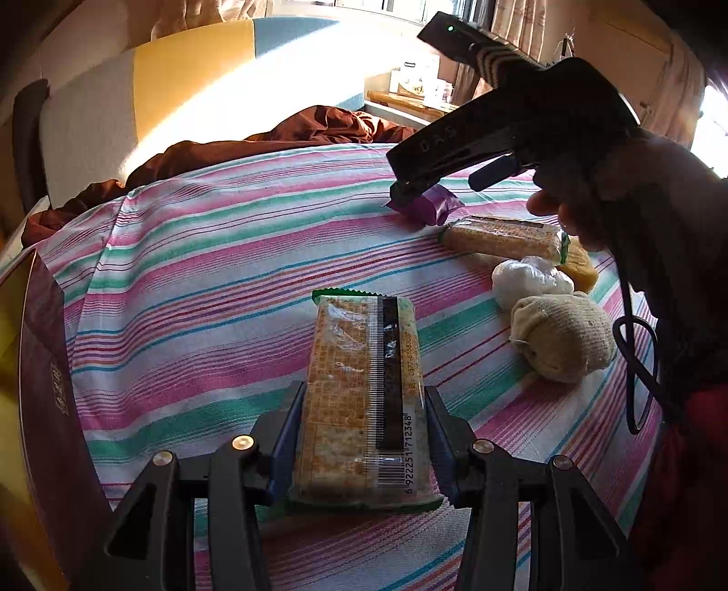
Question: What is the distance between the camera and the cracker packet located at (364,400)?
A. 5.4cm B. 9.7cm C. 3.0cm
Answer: B.

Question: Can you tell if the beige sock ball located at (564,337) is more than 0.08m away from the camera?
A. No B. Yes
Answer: B.

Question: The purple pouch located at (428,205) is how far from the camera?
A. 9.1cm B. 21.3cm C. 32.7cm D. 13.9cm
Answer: B.

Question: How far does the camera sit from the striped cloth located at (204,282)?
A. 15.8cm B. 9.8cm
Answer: A.

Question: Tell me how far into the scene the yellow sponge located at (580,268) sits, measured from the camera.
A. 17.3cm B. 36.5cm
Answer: A.

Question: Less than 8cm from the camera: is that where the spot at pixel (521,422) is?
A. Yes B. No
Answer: B.

